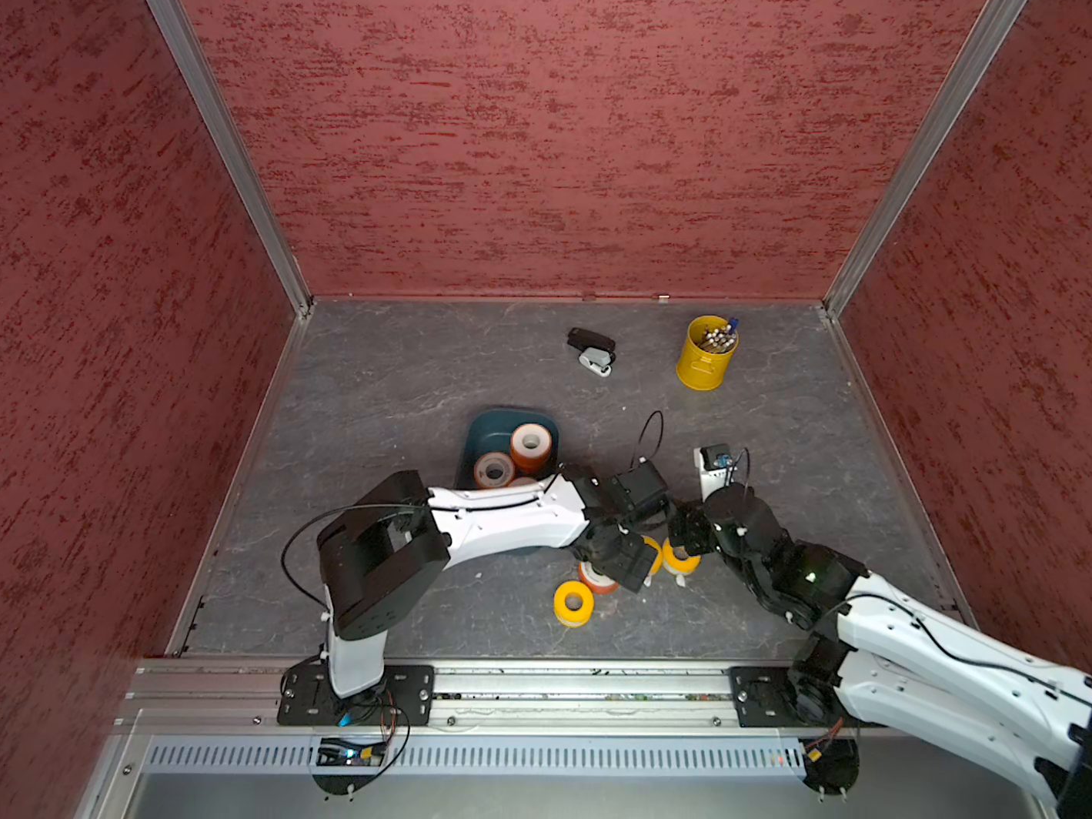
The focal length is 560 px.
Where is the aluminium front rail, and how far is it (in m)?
(184, 698), 0.768 m
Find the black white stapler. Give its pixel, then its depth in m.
(597, 356), 1.093 m
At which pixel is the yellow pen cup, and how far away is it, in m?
(710, 342), 0.944 m
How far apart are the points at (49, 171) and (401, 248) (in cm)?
59.8
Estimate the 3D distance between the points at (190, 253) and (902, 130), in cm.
120.6
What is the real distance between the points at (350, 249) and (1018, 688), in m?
1.18
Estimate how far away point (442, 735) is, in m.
0.73
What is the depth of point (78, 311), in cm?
67.1
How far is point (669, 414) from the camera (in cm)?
105.5
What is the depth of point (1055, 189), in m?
0.74
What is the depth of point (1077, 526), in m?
0.70
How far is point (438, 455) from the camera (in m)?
0.99
